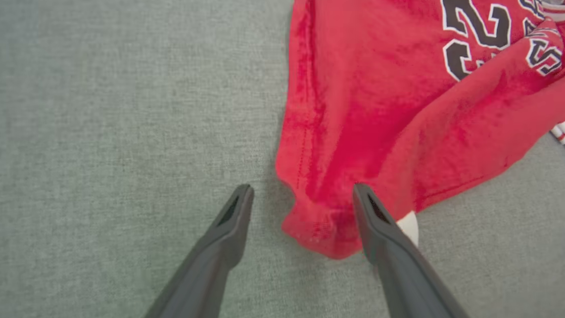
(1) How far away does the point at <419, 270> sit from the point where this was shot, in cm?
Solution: 6.2 cm.
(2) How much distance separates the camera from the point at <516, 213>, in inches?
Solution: 5.8 in.
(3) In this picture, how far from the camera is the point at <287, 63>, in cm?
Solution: 14.6 cm.
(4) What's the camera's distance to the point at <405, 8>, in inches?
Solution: 7.1 in.
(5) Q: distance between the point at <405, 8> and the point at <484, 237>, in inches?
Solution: 6.6 in.
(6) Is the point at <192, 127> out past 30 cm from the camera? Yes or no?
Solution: No.
